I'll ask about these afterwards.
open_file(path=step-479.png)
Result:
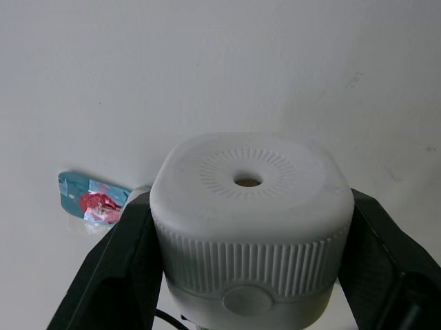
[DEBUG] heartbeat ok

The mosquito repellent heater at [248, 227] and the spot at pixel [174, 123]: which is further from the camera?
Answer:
the spot at pixel [174, 123]
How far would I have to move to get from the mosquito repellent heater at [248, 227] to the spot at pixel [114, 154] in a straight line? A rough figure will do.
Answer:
roughly 210mm
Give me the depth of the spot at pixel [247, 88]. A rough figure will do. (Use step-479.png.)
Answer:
roughly 183mm
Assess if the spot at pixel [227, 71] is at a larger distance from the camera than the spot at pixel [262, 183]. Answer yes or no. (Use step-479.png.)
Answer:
yes
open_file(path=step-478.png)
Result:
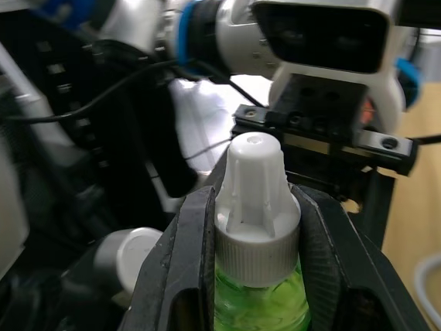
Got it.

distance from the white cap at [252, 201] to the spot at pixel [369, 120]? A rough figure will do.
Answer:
roughly 81mm
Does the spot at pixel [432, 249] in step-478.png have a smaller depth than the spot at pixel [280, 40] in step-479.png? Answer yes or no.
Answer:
no
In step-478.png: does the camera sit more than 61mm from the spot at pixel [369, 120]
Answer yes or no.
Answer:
yes
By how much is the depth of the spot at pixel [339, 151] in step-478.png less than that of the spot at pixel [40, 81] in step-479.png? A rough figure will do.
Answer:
83mm
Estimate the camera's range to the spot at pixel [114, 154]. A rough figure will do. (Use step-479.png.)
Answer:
roughly 243mm
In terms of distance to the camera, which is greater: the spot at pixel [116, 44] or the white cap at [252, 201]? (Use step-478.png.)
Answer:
the spot at pixel [116, 44]
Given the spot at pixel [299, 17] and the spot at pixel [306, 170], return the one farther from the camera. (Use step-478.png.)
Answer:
the spot at pixel [306, 170]
